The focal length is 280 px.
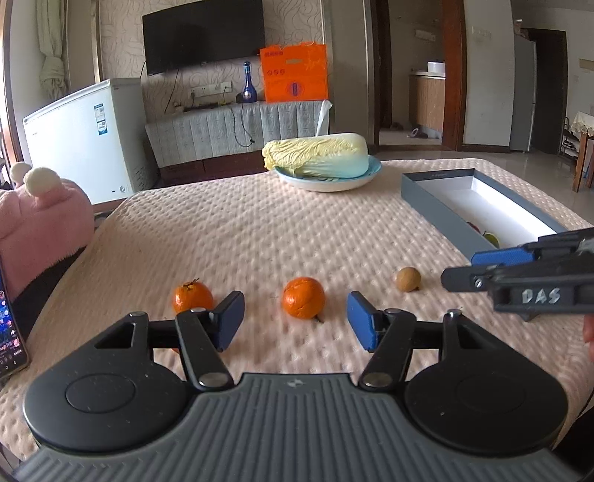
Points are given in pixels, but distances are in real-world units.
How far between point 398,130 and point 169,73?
8.937ft

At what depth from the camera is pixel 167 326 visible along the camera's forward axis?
0.09 m

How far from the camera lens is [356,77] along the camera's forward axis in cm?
194.9

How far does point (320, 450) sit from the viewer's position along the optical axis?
0.04m

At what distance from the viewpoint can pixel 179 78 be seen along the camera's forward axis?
1.78m

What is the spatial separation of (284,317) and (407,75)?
3824 millimetres

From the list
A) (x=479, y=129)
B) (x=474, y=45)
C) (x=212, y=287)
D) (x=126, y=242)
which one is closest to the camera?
(x=212, y=287)

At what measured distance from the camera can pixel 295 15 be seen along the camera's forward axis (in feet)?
5.43

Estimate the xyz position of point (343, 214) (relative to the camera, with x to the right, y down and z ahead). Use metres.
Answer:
(0.071, -0.026, 0.410)

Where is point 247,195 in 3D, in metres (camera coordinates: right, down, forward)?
(-0.086, -0.065, 0.489)

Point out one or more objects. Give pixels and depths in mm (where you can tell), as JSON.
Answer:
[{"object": "cabbage", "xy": [319, 154], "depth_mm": 484}, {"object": "grey box", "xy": [438, 193]}, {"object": "plate", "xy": [330, 184], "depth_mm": 451}, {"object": "phone", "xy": [9, 334]}, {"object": "small brown fruit", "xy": [407, 279], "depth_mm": 255}, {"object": "pink plush", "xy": [41, 226]}]

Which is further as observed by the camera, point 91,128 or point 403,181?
point 91,128

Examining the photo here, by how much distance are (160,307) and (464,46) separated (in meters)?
2.98

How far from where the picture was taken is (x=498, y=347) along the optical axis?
2.40 inches

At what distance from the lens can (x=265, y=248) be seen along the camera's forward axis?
1.130 feet

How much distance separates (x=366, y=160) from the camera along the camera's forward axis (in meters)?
0.49

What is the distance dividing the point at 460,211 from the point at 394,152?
7.329 ft

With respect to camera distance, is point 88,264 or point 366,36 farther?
point 366,36
